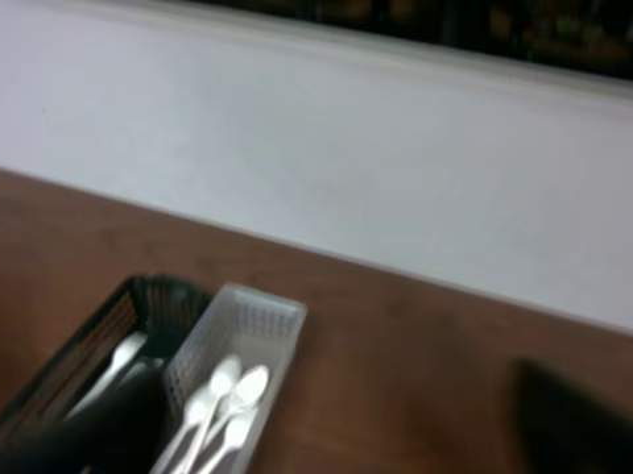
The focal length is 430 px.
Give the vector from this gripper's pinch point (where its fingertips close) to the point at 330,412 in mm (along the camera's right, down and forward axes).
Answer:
(15, 200, 475)

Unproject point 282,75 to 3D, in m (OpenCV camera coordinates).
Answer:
(-0.049, -0.240, 0.635)

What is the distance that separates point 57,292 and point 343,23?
2.002 feet

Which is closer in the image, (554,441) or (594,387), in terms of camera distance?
(554,441)

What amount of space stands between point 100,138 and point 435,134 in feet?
1.996

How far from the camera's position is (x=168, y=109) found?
2.389ft

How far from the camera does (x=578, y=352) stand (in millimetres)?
670

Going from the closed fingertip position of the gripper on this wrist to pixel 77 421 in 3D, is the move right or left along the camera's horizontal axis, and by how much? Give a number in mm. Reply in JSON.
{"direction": "left", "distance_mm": 41}

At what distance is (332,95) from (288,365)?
0.394 metres

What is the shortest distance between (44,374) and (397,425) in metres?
0.428

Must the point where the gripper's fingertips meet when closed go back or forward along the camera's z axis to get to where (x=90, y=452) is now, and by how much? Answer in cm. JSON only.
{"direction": "back", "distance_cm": 3.0}

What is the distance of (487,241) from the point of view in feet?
2.296

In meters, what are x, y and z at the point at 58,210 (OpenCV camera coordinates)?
(-0.513, -0.054, 0.869)

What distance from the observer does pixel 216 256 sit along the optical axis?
793mm

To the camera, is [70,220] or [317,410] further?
[70,220]

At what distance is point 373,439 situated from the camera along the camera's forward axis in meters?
0.546

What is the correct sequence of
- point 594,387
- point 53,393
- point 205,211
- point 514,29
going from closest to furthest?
1. point 53,393
2. point 514,29
3. point 594,387
4. point 205,211

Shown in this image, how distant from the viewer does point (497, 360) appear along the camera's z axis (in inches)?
25.65

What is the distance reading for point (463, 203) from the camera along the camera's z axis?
2.204 feet

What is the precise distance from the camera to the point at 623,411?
59.2 centimetres

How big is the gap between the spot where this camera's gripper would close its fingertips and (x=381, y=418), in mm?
524

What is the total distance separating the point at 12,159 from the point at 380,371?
34.09 inches

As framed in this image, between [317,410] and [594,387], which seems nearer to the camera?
[317,410]

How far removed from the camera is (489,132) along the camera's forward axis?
59.4cm

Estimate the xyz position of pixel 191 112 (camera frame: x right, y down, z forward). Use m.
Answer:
(-0.206, -0.207, 0.718)

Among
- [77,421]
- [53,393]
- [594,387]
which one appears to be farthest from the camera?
[594,387]

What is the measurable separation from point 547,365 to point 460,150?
0.360 metres
